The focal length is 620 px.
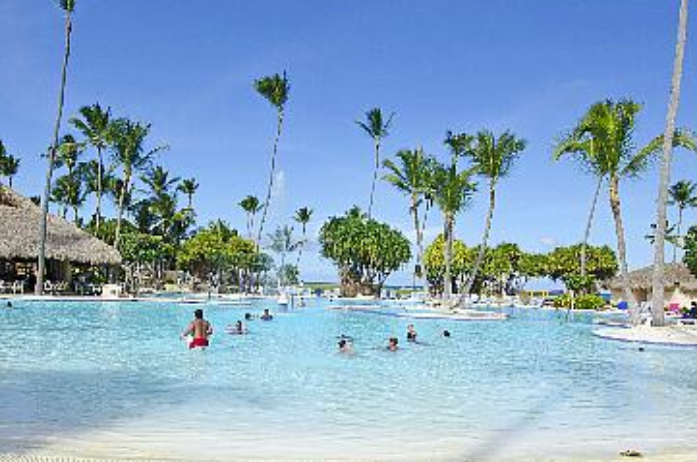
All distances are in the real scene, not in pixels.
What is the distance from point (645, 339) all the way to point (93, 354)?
60.3 feet

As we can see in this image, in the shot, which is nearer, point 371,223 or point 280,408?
point 280,408

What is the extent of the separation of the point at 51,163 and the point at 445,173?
24.3m

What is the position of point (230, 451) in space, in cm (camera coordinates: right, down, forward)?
(-129, 239, 668)

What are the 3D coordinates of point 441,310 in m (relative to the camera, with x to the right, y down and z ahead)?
(5.22, 4.57, 36.52)

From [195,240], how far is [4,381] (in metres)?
45.1

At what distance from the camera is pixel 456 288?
69408 mm

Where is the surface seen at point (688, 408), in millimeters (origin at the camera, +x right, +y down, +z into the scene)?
(5407, 2856, 10533)

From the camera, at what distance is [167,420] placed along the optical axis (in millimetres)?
8061

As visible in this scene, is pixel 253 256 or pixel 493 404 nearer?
pixel 493 404

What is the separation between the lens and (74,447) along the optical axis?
6264mm

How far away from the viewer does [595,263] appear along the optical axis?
68.1 metres

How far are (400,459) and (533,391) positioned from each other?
19.3 ft

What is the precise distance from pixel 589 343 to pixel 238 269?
3906cm

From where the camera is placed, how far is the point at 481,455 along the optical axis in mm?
6887

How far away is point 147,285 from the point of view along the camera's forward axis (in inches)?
1946

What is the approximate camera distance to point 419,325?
28.2m

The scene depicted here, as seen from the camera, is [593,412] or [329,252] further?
[329,252]

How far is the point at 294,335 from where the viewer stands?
21.5 meters

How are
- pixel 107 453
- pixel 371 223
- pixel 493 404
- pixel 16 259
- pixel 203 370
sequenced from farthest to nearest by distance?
pixel 371 223, pixel 16 259, pixel 203 370, pixel 493 404, pixel 107 453

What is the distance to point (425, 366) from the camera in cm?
1507

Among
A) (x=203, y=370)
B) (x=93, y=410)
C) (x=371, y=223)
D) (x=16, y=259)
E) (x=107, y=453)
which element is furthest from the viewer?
(x=371, y=223)

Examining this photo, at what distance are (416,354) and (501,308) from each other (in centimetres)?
3219
